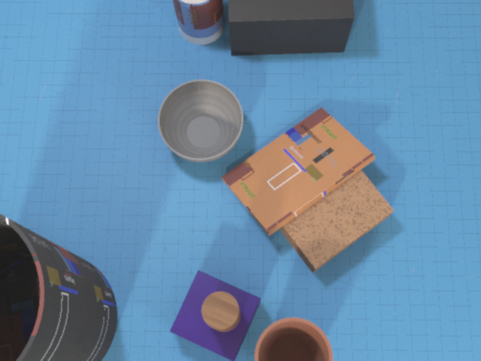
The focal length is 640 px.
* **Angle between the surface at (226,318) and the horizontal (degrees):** 0
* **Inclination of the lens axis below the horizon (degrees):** 75
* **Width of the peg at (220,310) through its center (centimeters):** 3.1
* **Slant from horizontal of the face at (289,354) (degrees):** 0
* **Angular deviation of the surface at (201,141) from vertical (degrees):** 90
